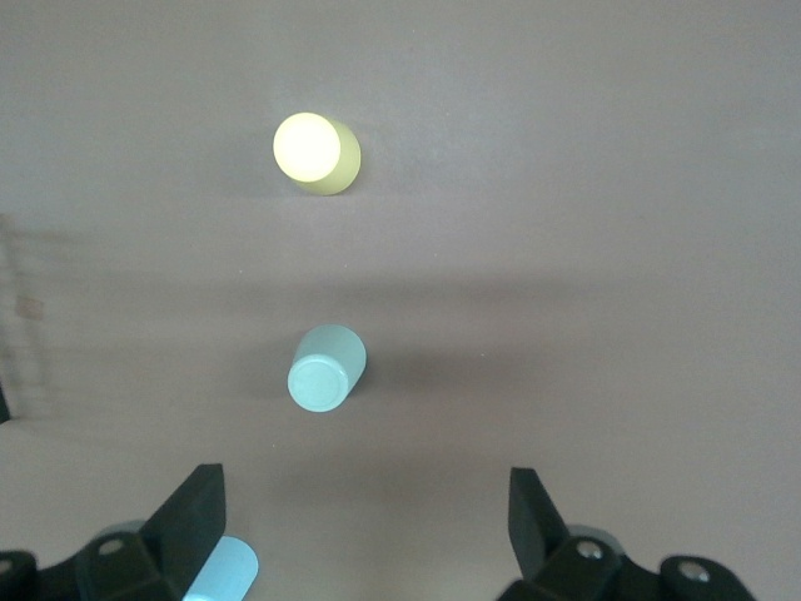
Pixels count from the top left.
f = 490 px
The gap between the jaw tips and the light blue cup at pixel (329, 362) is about 28 centimetres.
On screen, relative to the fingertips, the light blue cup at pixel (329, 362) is higher.
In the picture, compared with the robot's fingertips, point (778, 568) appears lower.
